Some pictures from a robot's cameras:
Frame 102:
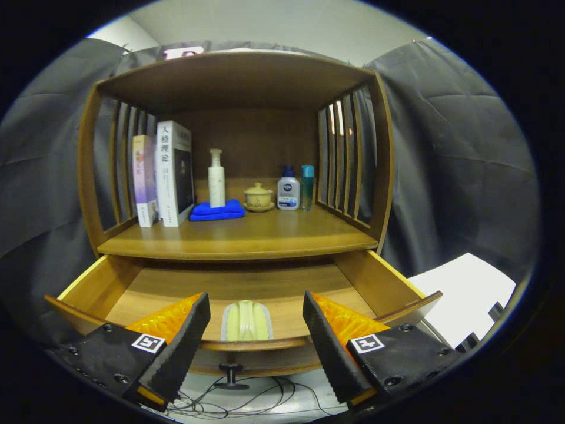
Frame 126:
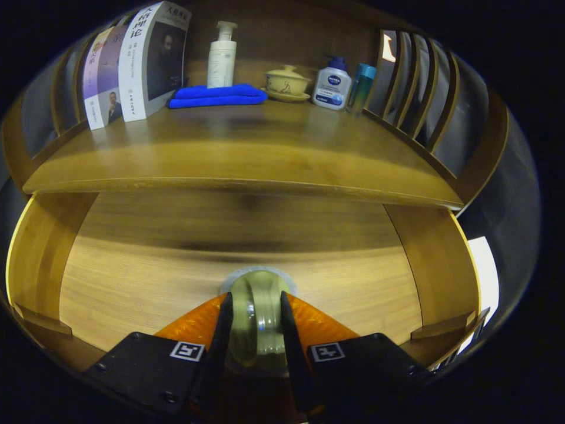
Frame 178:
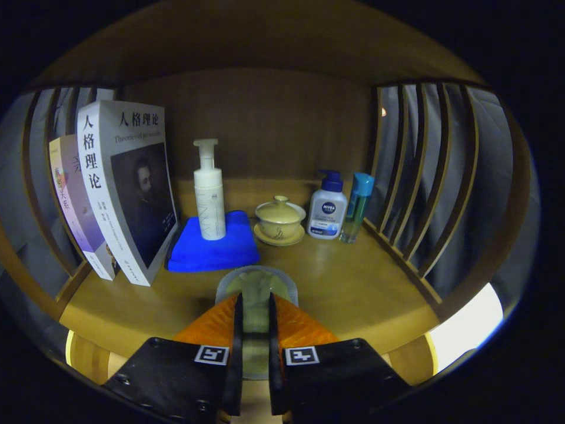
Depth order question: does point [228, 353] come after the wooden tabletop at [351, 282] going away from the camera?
nope

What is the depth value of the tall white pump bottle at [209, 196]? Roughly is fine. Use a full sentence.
The tall white pump bottle at [209, 196] lies at roughly 259mm from the camera.

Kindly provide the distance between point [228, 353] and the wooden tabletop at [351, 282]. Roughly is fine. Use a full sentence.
Point [228, 353] and the wooden tabletop at [351, 282] are 229mm apart.

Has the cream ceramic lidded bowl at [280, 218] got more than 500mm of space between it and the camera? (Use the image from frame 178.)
nope

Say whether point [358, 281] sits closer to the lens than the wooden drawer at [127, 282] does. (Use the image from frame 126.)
nope

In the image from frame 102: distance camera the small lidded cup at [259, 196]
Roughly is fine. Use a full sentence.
The small lidded cup at [259, 196] appears at a camera distance of 489mm.

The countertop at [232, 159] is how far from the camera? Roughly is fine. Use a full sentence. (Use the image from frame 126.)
As far as I can tell, the countertop at [232, 159] is 118mm from the camera.

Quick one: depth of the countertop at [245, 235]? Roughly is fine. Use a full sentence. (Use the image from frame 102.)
The camera sees the countertop at [245, 235] at a depth of 345mm.

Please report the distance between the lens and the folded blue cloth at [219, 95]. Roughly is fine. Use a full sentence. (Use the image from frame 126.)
Seen from the camera, the folded blue cloth at [219, 95] lies at a depth of 202mm.

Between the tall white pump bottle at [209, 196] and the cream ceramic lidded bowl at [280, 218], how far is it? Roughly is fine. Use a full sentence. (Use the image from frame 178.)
The cream ceramic lidded bowl at [280, 218] and the tall white pump bottle at [209, 196] sit about 110mm from each other.

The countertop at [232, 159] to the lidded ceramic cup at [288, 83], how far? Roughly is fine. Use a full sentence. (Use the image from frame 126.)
As the crow flies, the countertop at [232, 159] to the lidded ceramic cup at [288, 83] is 227mm.

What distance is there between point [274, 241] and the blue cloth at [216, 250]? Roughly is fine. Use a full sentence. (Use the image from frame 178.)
Measured in 3D, the distance from point [274, 241] to the blue cloth at [216, 250] is 95mm.

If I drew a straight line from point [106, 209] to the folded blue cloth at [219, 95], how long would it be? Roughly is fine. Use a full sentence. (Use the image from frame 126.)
Point [106, 209] and the folded blue cloth at [219, 95] are 241mm apart.

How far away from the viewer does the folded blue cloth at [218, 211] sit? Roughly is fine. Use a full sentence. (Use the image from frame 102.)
As far as I can tell, the folded blue cloth at [218, 211] is 434mm from the camera.

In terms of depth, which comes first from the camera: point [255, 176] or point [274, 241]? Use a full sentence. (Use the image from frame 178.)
Point [255, 176] and point [274, 241] differ in depth, and the closer of them is point [274, 241].

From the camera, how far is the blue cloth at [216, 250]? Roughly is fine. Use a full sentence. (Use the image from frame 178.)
Looking through the camera, the blue cloth at [216, 250] is about 253mm away.

